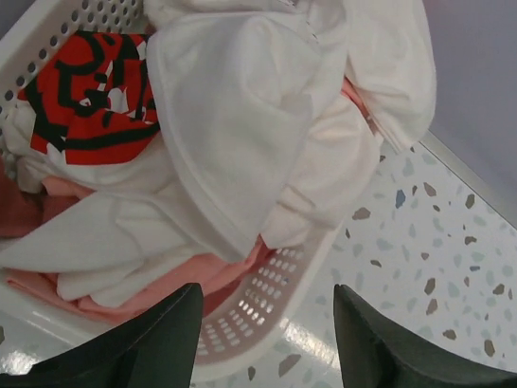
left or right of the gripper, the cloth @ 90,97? left
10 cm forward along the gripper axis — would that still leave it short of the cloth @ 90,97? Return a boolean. true
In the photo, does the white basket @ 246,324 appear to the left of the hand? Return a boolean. true
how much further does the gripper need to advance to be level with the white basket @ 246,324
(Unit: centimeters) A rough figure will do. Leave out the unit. 5
